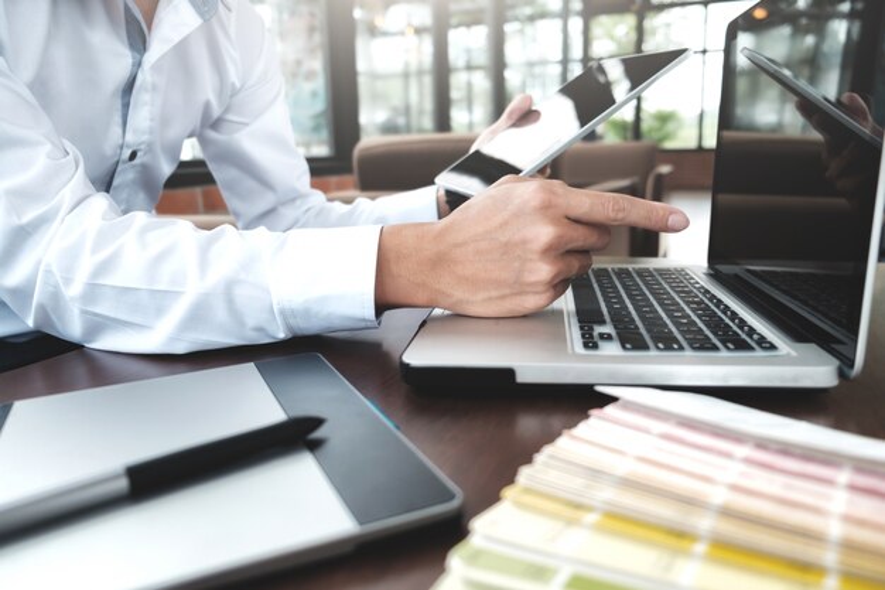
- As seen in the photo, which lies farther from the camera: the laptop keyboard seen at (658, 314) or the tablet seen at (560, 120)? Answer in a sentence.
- Looking at the laptop keyboard seen at (658, 314) and the tablet seen at (560, 120), the one further back is the tablet.
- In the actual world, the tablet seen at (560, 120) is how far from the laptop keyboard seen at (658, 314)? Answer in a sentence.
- As the crow flies, the tablet seen at (560, 120) to the laptop keyboard seen at (658, 314) is 9.0 in.
